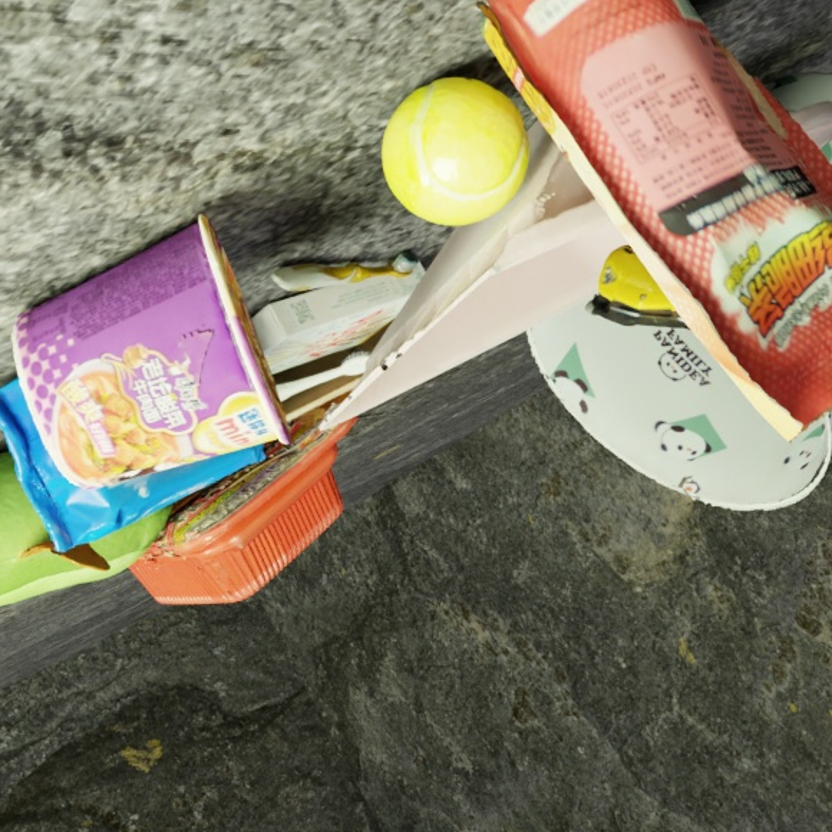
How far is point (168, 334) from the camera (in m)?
0.537
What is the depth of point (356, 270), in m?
0.808
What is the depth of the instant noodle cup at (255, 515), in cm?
91.4
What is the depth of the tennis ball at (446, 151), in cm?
58.4
